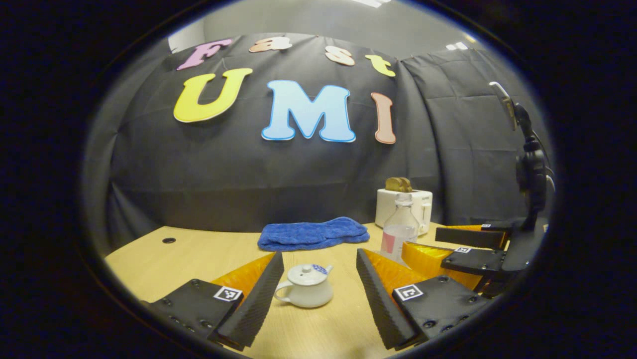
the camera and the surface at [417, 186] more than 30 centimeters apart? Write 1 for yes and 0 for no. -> 1
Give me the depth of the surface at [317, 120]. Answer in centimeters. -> 60.2
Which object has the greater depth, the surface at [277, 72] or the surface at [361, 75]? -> surface at [361, 75]
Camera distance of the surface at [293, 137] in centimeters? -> 58.1
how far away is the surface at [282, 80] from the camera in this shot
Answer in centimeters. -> 56.4
